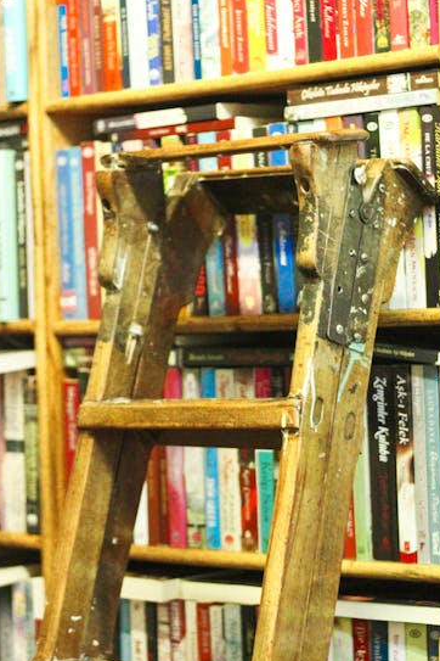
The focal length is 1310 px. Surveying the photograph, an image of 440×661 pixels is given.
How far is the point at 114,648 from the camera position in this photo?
1971 mm

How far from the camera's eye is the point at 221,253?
186 cm

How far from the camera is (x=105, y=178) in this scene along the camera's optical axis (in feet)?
5.26

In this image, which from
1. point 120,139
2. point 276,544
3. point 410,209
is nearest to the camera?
point 276,544

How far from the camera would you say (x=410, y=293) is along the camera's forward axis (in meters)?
1.72

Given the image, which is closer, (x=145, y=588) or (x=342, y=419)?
(x=342, y=419)

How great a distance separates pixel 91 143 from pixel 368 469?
0.66 metres

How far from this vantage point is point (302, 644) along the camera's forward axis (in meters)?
1.42

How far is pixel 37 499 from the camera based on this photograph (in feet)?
6.70

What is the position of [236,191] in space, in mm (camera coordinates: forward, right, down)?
(1723, 21, -181)

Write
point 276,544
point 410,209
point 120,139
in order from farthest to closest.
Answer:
point 120,139
point 410,209
point 276,544

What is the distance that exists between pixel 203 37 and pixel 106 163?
364 mm

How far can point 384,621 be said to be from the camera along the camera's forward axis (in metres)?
1.74

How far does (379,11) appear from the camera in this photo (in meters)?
1.74

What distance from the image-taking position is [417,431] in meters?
1.71

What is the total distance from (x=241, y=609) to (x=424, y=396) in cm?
41

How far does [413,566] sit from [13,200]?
0.85m

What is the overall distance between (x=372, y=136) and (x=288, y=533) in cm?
61

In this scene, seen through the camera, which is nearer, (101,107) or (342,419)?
(342,419)

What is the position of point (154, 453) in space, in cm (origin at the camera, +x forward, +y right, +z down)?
(193, -10, 18)

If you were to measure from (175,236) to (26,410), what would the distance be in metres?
0.51

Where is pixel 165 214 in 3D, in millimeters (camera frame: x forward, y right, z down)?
(1679, -69, -147)
